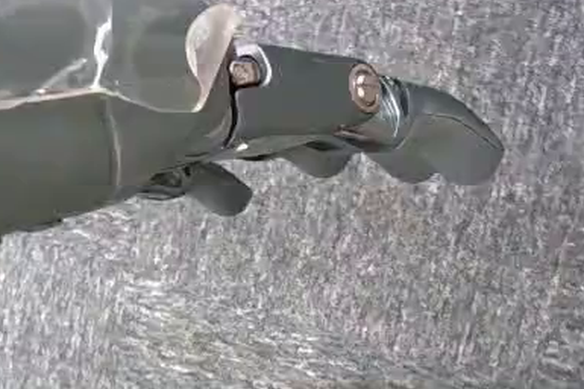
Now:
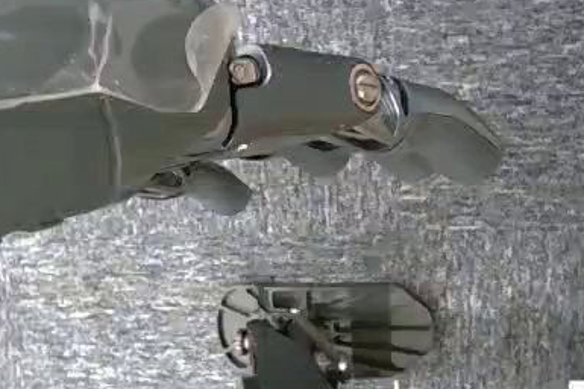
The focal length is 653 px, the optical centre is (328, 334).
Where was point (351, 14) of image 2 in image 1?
[546, 163]
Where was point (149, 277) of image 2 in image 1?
[259, 355]
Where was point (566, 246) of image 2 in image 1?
out of view
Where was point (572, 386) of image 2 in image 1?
out of view
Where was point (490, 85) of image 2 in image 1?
out of view
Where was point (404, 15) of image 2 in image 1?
out of view
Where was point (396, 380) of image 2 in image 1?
out of view
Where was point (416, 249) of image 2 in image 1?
out of view
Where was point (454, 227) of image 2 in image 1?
out of view
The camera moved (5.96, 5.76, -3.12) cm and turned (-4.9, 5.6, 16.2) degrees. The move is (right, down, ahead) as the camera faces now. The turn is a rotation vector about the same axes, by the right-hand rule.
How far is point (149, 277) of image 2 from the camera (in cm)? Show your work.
Same point in image 1: (259, 355)
Lens distortion: small
With the camera's turn undone = (259, 355) rotated by (4.9, -5.6, -16.2) degrees = (195, 327)
Disparity in y = 327 − 277 = 50 px
Pixels from centre = 327 − 334 = -7 px
Depth = (focal length × move down − pixels from centre × move ahead) / disparity = (653 × 5.76 − (-7) × (-3.12)) / 50 = (3761.28 − 21.84) / 50 = 3739.44 / 50 = 74.8 cm
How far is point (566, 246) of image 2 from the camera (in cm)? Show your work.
Same point in image 1: out of view, so can't triangulate
Estimated depth ≈ 60.5 cm
